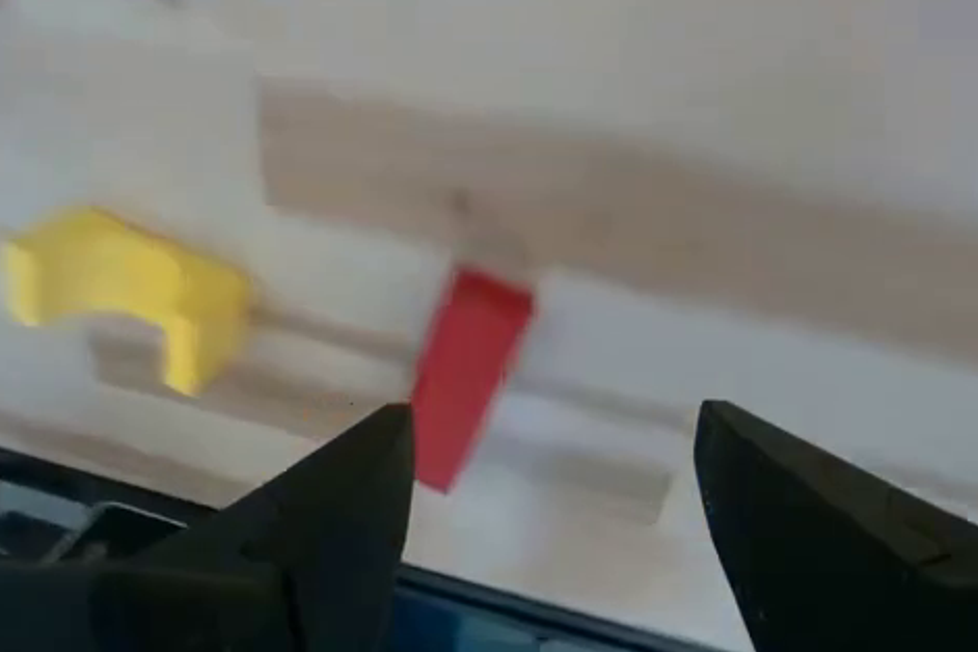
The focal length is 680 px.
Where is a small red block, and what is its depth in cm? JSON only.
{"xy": [482, 314], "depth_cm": 18.5}
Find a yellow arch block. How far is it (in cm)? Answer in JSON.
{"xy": [86, 264], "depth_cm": 20.3}
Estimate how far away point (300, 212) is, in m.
0.19
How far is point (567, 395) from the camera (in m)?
0.21
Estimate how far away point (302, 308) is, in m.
0.21
